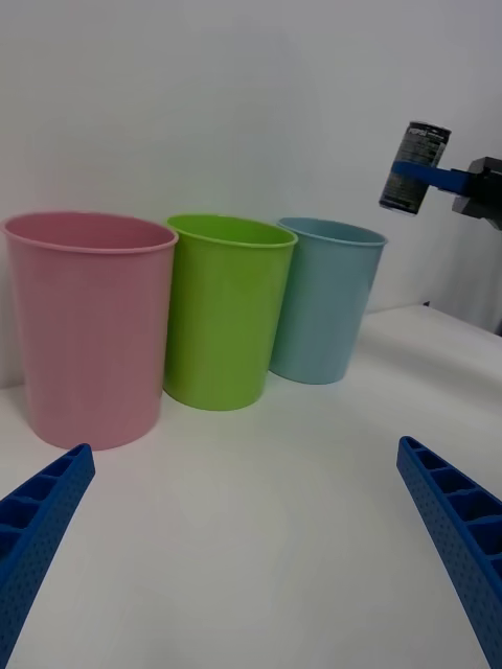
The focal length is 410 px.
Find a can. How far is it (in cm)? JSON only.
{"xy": [420, 147], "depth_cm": 45.8}
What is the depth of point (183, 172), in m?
0.551
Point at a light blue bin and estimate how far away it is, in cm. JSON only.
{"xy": [322, 298], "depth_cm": 54.8}
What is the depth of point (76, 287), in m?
0.354
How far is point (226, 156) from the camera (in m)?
0.575
